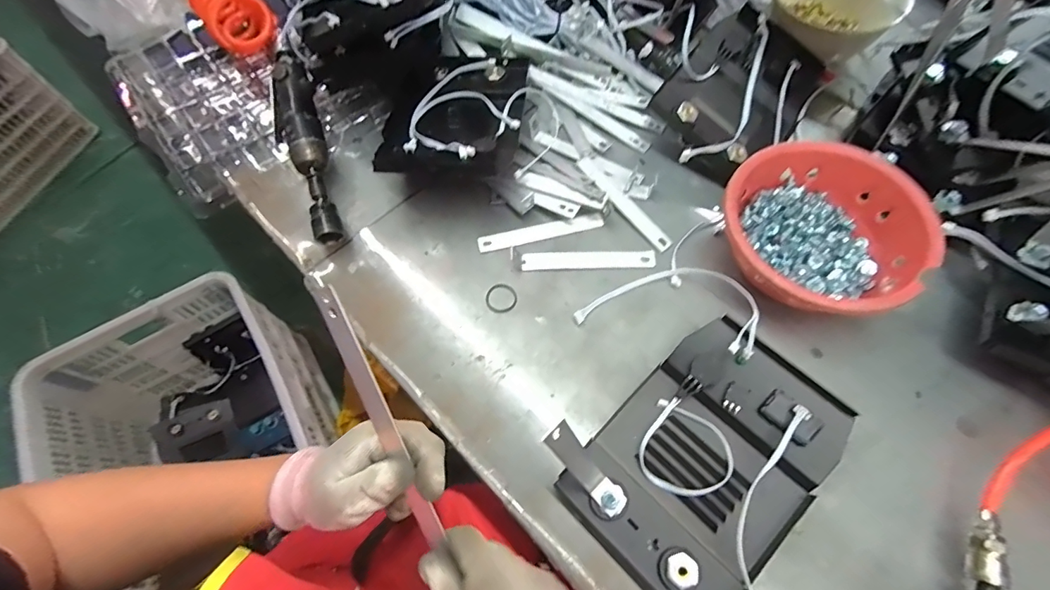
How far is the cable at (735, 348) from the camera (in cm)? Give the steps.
Edge pixels: (575, 311), (752, 354)
True span ≈ 17.5 cm
Span in the image = √((752 − 575)² + (354 − 311)²) = 182 px
Focal length ≈ 460 px
Depth = focal length × true span ÷ span in the image = 460 × 17.5 ÷ 182 = 44.2 cm
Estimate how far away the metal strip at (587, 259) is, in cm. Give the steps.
Edge pixels: (520, 261), (656, 259)
True span ≈ 14.2 cm
Span in the image = √((656 − 520)² + (261 − 259)²) = 136 px
Depth = focal length × true span ÷ span in the image = 460 × 14.2 ÷ 136 = 48.0 cm
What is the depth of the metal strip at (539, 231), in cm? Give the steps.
Edge pixels: (477, 246), (602, 219)
True span ≈ 13.8 cm
Span in the image = √((602 − 477)² + (246 − 219)²) = 128 px
Depth = focal length × true span ÷ span in the image = 460 × 13.8 ÷ 128 = 49.6 cm
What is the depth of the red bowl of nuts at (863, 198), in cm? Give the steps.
Edge pixels: (724, 230), (943, 230)
True span ≈ 20.8 cm
Span in the image = 943 − 724 = 219 px
Depth = focal length × true span ÷ span in the image = 460 × 20.8 ÷ 219 = 43.7 cm
